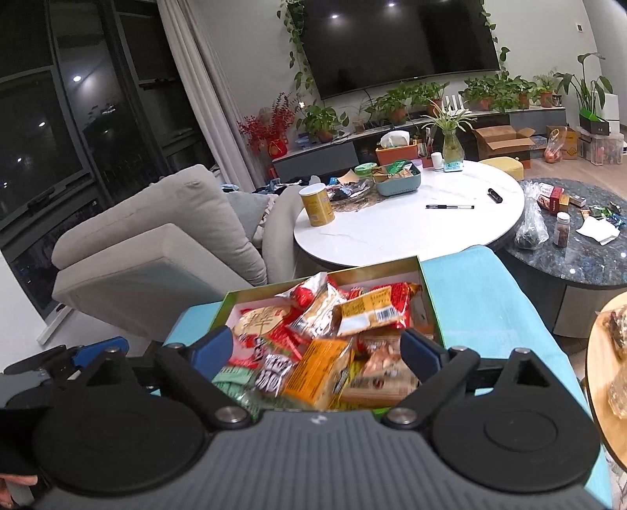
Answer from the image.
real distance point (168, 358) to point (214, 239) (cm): 52.8
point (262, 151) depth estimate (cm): 228.9
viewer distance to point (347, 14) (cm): 163.9
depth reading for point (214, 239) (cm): 57.5
